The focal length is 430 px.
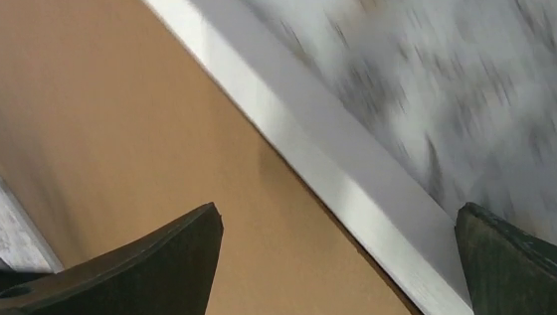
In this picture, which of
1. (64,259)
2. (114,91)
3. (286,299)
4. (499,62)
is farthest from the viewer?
(64,259)

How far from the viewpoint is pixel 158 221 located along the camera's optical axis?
0.924 feet

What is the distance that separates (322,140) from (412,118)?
3.3 cm

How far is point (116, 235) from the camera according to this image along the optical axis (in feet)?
1.12

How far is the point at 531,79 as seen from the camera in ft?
0.37

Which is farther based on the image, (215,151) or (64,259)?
(64,259)

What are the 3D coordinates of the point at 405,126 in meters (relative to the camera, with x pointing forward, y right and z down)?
(0.147, 0.045, -0.011)

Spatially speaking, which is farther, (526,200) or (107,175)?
(107,175)

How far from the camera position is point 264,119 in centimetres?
17.3

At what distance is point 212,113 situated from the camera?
0.20m

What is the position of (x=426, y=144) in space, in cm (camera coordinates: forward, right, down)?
(14.3, 5.1, -0.4)

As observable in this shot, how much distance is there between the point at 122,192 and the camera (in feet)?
1.00

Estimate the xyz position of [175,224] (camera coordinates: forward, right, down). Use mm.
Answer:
(125, -28, 19)

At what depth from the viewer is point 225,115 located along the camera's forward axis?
0.640 feet

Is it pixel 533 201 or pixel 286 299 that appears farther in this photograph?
pixel 286 299

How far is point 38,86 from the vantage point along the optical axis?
13.53 inches

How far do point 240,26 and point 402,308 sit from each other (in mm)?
127

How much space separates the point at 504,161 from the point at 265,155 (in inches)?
3.77

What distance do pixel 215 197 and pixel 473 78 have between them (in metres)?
0.14

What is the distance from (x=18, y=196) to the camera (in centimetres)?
49.7

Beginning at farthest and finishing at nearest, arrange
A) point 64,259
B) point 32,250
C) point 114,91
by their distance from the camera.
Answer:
point 32,250, point 64,259, point 114,91

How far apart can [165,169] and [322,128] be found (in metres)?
0.12

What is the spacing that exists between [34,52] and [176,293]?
0.28 metres
